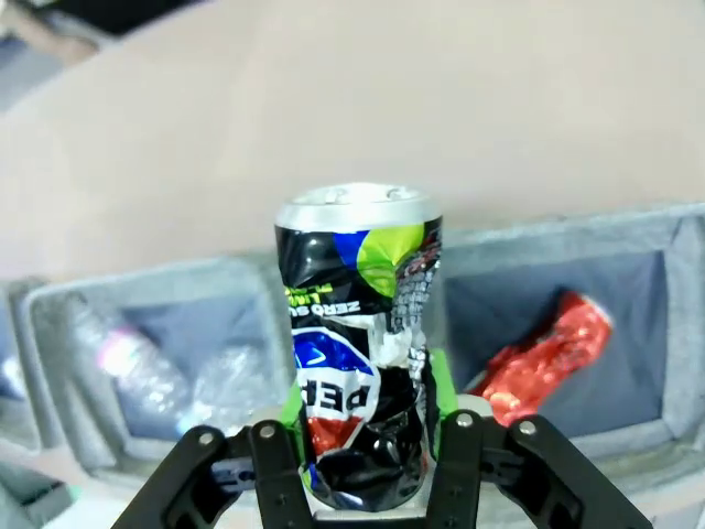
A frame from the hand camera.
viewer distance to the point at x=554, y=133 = 28.6 cm
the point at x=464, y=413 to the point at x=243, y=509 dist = 39.1 cm
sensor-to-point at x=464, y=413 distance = 10.3 cm
